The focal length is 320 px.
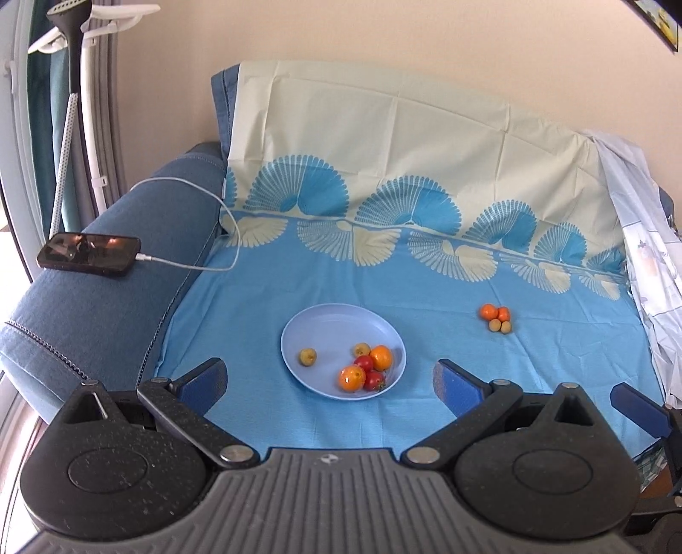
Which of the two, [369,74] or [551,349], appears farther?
[369,74]

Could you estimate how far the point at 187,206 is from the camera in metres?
0.547

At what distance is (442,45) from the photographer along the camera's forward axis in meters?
0.639

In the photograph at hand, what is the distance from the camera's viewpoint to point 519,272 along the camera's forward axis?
29.73 inches

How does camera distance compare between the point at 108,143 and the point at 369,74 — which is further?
the point at 108,143

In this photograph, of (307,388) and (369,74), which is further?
(369,74)

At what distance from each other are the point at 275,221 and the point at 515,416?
0.740 metres

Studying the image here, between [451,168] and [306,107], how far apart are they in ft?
1.275

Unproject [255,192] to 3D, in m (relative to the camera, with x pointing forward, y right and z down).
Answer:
(0.726, -0.187, -0.223)

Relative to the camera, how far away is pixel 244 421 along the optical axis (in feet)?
1.226

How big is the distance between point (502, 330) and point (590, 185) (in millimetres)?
659

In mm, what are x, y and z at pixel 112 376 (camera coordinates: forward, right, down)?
(286, -250, 104)

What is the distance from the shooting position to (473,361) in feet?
1.665

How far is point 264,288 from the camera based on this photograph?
58.5 cm

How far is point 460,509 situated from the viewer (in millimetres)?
43

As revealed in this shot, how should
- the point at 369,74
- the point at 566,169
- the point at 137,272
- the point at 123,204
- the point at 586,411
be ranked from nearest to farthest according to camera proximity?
the point at 586,411, the point at 137,272, the point at 123,204, the point at 369,74, the point at 566,169

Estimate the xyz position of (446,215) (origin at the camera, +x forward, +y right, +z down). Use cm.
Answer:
(75.1, 28.5, -17.5)

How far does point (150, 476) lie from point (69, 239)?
460 mm

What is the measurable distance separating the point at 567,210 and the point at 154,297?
3.544ft

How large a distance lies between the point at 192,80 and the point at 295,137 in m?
0.418

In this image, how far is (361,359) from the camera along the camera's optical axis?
453 millimetres

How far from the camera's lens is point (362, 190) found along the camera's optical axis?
75.0 centimetres

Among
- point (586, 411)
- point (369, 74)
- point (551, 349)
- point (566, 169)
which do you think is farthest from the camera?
point (566, 169)
